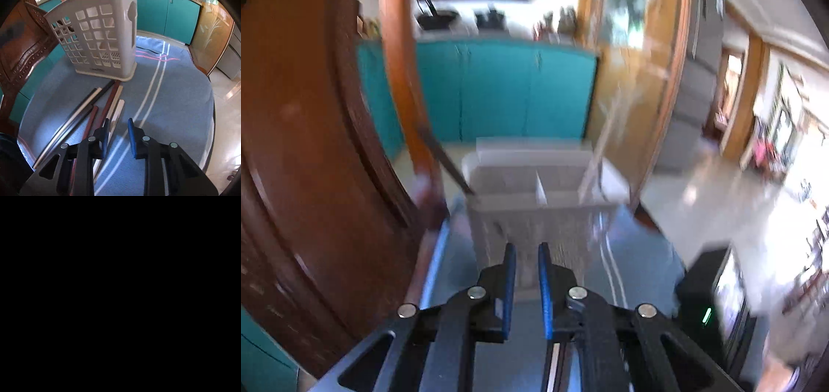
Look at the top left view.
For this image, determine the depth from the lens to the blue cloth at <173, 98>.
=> 13.5 centimetres
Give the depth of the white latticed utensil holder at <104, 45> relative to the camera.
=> 11.6 centimetres
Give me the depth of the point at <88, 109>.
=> 14.6 centimetres
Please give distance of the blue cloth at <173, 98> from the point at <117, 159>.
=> 12.8 centimetres
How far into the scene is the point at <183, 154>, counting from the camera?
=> 5.1 centimetres
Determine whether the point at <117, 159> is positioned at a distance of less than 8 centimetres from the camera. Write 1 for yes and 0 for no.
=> 0
